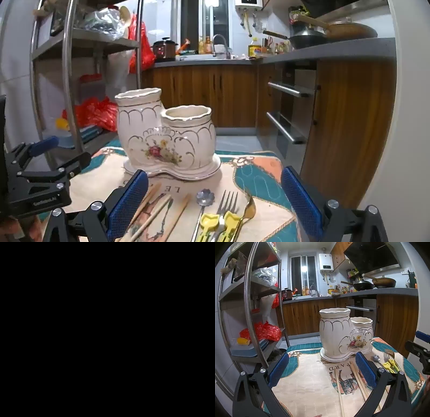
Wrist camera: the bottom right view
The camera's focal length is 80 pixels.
[request] camera to the white ceramic two-cup utensil holder at (344,336) distance pls
[reply] 7.7 in
[request] camera to the spot at (291,266) distance pls
[reply] 66.9 in
[request] Compared with the spot at (355,313), is the spot at (355,333) farther from the camera? Return a boolean.
[reply] false
[request] How much farther from the camera is the spot at (301,290) than the table cloth at (309,376)?
[reply] 70.7 in
[request] How much farther from the viewer is the spot at (303,339) than the spot at (279,335)?
[reply] 40.9 in
[request] How far is the spot at (256,325) from where the picture was taken?
[reply] 19.1 in
[request] Next, the distance between the spot at (291,266) and the white ceramic two-cup utensil holder at (344,336).
[reply] 99.1 in
